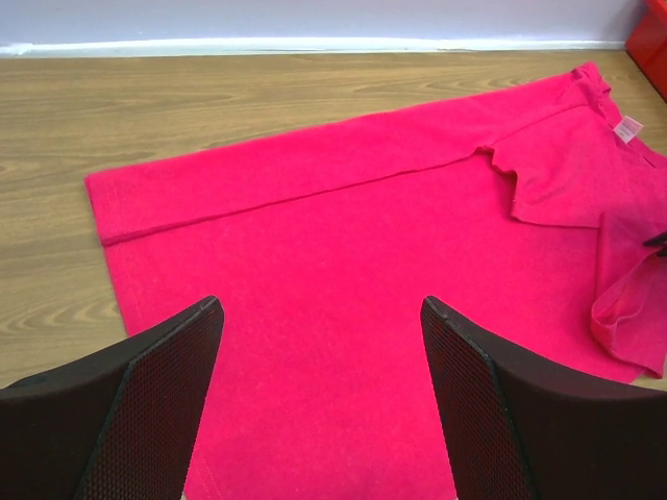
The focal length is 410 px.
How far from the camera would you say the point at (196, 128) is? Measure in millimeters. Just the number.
440

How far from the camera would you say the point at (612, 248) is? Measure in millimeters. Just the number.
441

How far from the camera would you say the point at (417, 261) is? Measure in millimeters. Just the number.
401

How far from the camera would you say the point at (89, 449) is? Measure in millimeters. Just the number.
72

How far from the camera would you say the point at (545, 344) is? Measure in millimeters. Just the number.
380

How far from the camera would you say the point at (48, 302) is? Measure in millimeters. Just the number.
335

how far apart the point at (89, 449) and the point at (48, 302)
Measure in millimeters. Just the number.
328

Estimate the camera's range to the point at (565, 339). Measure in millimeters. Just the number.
386

